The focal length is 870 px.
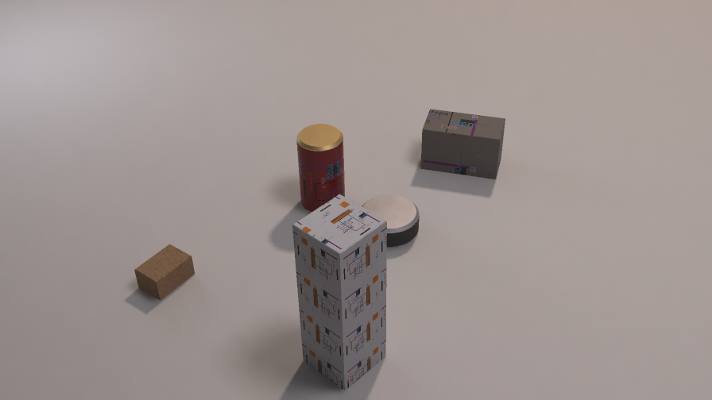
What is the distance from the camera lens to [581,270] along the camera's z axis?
1175 millimetres

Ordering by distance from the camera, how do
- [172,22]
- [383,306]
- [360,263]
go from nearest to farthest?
[360,263], [383,306], [172,22]

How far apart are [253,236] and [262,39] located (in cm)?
60.1

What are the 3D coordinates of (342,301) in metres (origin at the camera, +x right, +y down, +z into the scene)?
(-0.014, 0.109, 0.928)

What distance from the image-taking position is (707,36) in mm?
1692

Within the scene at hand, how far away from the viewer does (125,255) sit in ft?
3.984

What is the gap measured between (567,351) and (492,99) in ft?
1.929

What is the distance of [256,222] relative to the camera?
1266 millimetres

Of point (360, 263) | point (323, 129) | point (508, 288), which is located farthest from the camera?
point (323, 129)

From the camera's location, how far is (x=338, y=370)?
1005mm

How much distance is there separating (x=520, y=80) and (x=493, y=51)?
0.114 m

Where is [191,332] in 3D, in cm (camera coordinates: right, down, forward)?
(-20.8, 16.8, 109.7)

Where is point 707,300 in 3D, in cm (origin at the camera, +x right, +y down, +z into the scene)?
(45.7, 13.1, 112.6)

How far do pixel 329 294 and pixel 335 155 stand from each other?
0.325 meters

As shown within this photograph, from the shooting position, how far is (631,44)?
5.491ft

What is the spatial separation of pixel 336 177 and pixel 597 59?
25.98 inches

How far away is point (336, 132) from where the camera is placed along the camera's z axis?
1230 mm

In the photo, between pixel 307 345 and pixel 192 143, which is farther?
pixel 192 143

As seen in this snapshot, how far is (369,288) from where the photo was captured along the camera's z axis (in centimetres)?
95.8

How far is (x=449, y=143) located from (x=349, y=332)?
0.449 m

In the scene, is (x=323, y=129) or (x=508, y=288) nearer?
(x=508, y=288)

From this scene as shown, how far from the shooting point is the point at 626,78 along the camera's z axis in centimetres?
157.3

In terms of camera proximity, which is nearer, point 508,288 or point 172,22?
point 508,288
